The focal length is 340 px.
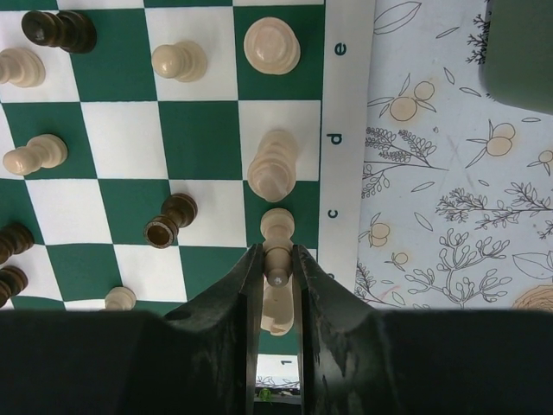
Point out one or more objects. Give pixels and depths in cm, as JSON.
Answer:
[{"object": "board", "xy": [344, 95], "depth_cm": 14.7}]

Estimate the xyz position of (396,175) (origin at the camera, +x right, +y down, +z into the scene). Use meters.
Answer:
(0.055, -0.017, 0.161)

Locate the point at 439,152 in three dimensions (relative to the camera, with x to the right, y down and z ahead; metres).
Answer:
(0.074, -0.027, 0.155)

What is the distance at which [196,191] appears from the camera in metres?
0.169

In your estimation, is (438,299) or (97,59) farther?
(438,299)

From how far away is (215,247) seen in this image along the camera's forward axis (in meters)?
0.181

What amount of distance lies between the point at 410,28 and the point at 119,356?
6.04 inches

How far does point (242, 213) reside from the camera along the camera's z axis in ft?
0.565

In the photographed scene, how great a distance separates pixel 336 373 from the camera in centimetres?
4.8

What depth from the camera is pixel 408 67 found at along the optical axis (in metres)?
0.142

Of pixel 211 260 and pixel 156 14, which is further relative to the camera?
pixel 211 260

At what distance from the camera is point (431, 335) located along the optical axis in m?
0.032

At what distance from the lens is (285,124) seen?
0.153 meters

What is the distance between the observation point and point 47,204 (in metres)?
0.176

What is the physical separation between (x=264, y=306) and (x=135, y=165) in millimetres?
92

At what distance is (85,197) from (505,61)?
0.197 meters

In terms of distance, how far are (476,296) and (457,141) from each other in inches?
3.49

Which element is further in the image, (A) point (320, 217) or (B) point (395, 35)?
(A) point (320, 217)
